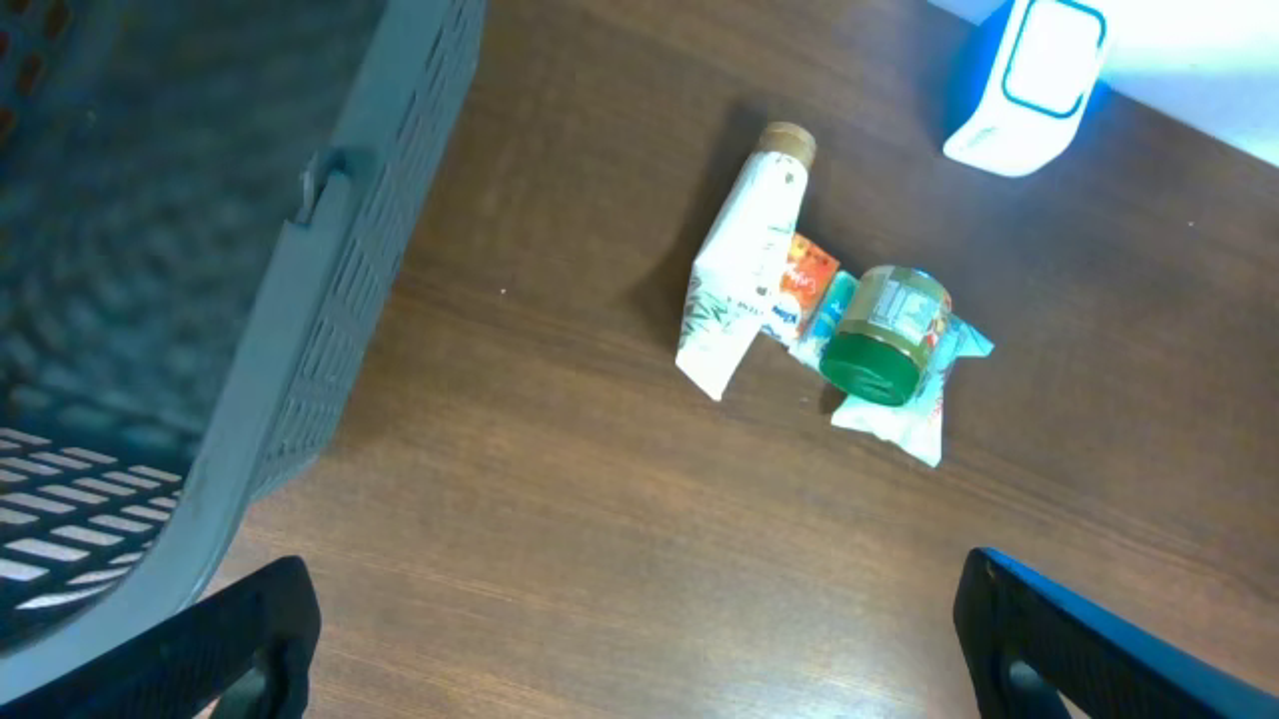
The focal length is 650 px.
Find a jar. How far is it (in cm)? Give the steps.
Location: (894, 320)
Opposite edges: (858, 397), (917, 270)
Size in pixels = sqrt((917 - 858)**2 + (397 - 270)**2) = 140 px
Real size ~ 9.6 cm
Distance = focal length * real size / size in pixels = 650 * 9.6 / 140 = 44.6 cm
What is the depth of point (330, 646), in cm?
41.8
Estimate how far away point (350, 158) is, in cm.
19.9
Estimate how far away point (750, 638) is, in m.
0.48
